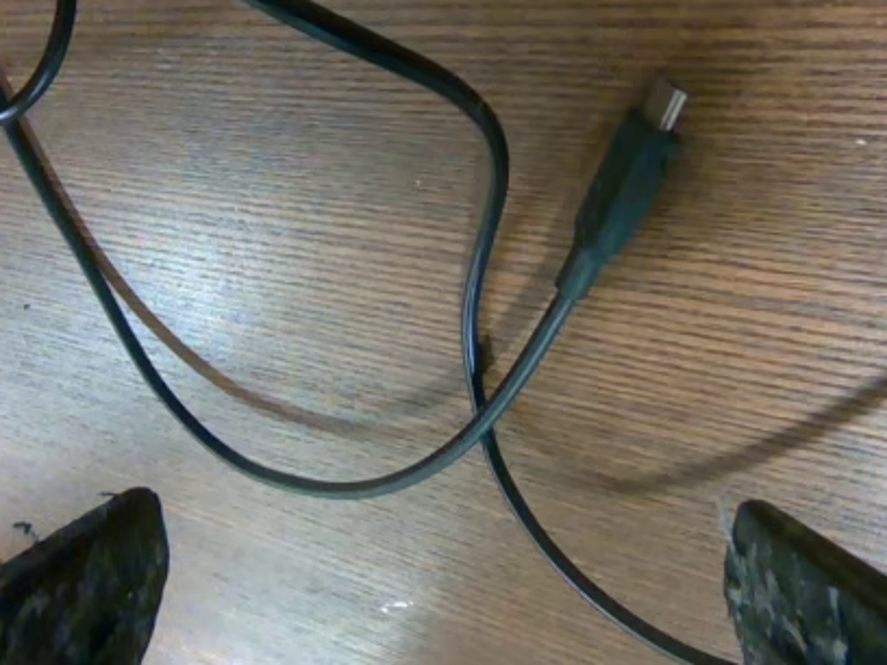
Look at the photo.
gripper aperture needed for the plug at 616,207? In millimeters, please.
It's about 11 millimeters across.
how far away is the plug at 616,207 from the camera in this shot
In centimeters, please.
Around 12.3 centimeters.
